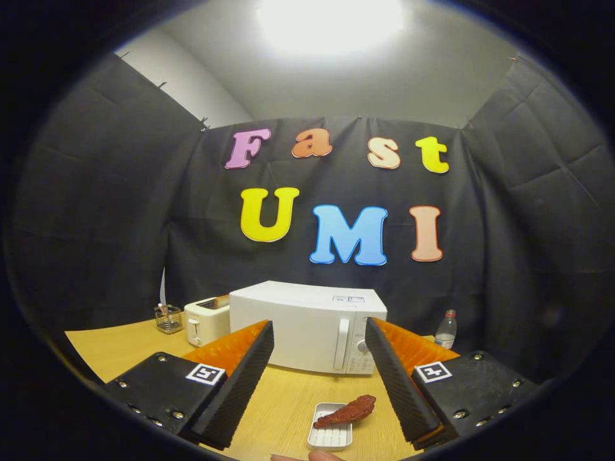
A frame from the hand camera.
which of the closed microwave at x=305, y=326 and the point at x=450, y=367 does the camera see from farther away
the closed microwave at x=305, y=326

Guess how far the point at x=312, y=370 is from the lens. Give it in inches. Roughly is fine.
17 inches

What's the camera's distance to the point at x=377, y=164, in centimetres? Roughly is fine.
101 centimetres

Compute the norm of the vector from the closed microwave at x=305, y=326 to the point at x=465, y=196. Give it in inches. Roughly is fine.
40 inches

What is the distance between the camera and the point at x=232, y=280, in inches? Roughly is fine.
38 inches

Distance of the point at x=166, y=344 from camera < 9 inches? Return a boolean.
false

